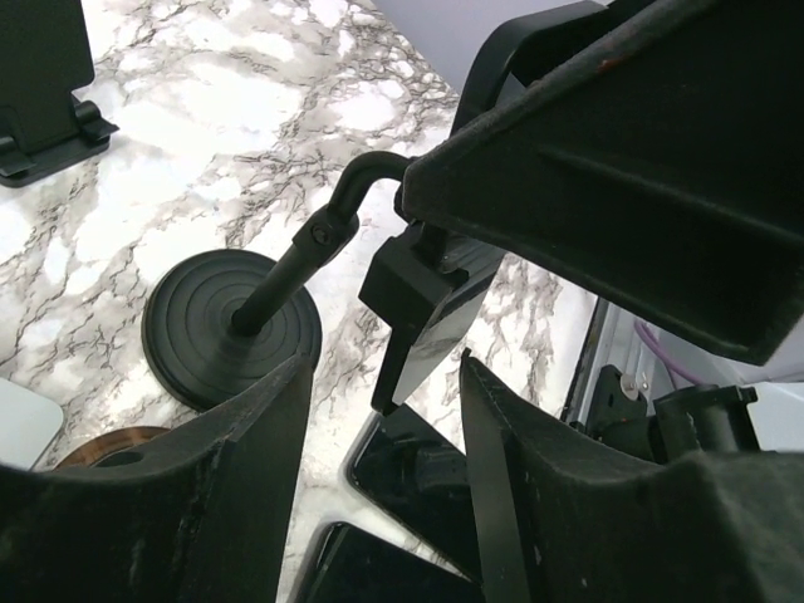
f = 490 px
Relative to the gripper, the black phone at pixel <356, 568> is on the left.
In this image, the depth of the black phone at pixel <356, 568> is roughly 30.2 cm.
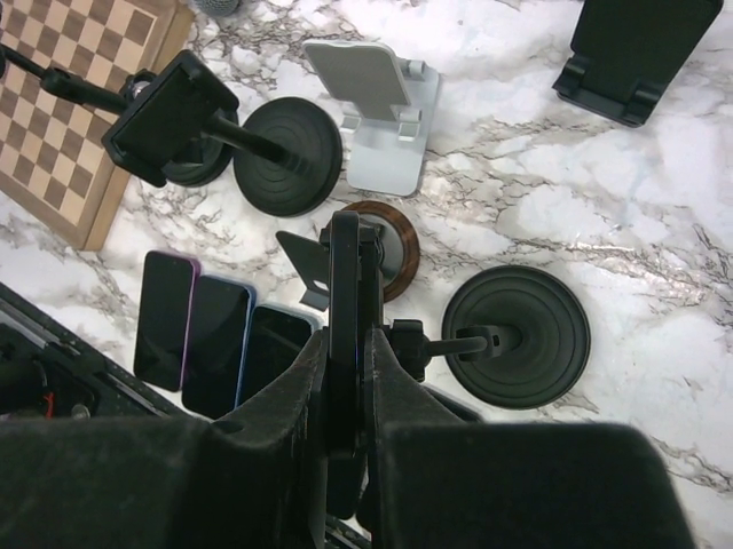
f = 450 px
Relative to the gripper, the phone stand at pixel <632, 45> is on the right.
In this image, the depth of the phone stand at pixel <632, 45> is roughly 27.9 cm.
